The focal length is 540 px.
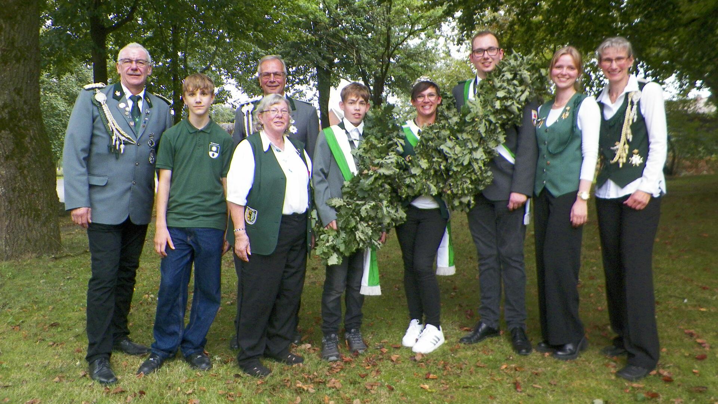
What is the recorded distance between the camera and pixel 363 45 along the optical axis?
2492 centimetres

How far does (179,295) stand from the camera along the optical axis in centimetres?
462

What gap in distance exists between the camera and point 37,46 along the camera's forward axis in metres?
8.83

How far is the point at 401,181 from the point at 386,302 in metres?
2.54

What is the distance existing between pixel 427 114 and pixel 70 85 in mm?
35055

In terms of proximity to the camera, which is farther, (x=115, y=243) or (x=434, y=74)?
(x=434, y=74)

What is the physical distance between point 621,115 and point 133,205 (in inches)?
161

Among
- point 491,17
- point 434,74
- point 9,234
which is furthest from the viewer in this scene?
point 434,74

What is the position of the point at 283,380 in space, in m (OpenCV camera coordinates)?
(-0.63, 1.49, 4.50)

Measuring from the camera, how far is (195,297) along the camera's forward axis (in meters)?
4.76

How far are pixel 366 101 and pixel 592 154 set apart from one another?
1.98 meters

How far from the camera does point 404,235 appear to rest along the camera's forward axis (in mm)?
5086

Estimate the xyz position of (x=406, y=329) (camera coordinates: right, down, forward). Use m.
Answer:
(0.51, 1.37, 5.78)

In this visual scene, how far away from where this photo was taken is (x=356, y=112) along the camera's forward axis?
4.91 meters

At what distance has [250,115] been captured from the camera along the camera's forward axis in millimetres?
5176

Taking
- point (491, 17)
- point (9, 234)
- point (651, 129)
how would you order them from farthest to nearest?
point (491, 17), point (9, 234), point (651, 129)

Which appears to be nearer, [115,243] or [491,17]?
[115,243]

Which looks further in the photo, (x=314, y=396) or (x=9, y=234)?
(x=9, y=234)

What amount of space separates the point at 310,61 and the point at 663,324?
69.0 feet

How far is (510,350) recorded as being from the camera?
4992 mm

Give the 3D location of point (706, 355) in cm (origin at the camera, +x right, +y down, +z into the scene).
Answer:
(307, 136, 476)

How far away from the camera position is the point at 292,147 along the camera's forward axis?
4746mm

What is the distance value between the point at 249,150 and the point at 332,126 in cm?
88
